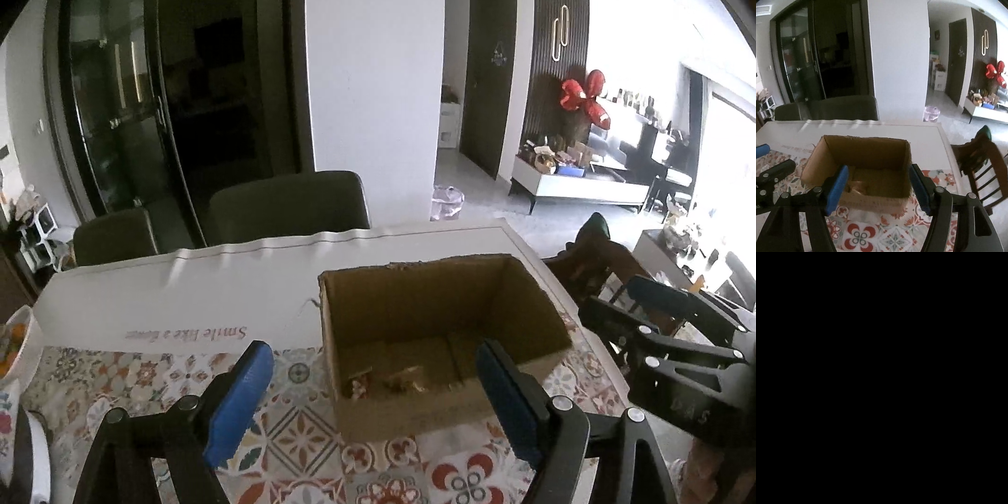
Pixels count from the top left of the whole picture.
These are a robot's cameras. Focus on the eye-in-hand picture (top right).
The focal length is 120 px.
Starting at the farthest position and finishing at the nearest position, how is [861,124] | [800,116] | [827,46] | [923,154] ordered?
[827,46] > [800,116] > [861,124] > [923,154]

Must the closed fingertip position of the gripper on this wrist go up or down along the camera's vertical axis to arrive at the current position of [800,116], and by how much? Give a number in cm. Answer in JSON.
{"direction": "up", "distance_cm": 12.1}

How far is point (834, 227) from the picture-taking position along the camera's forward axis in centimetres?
21.8

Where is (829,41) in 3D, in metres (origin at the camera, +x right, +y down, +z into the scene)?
(-0.647, -1.089, 1.133)

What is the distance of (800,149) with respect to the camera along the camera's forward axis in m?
0.471

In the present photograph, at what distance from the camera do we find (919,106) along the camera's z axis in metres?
1.378

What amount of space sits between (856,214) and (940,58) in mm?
4078

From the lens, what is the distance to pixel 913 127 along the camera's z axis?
570 millimetres

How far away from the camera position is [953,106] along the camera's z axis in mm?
2375

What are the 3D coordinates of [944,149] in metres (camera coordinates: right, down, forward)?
(0.259, 0.092, 0.440)

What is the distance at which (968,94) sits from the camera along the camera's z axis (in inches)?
72.33

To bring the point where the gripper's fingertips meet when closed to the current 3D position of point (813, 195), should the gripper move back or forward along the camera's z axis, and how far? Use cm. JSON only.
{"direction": "back", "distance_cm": 6.5}

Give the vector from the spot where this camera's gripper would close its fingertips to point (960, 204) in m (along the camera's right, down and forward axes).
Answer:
(0.054, 0.005, -0.074)

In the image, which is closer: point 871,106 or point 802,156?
point 802,156

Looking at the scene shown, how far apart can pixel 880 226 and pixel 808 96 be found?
1.889 m

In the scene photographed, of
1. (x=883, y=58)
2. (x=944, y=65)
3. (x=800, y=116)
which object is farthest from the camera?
(x=944, y=65)

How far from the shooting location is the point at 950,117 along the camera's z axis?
2.013 metres

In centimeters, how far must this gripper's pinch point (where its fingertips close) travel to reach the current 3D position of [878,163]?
22.2

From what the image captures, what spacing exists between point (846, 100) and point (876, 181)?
48.9 cm

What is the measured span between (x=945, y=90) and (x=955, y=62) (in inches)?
36.03

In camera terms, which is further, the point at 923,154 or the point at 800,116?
the point at 800,116

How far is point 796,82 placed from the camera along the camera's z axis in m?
1.411

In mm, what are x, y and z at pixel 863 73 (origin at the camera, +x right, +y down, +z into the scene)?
(-216, -635, 1336)

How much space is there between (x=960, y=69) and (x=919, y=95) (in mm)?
1797

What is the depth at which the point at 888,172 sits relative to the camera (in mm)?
351

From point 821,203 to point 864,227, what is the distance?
273 mm

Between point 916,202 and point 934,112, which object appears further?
point 934,112
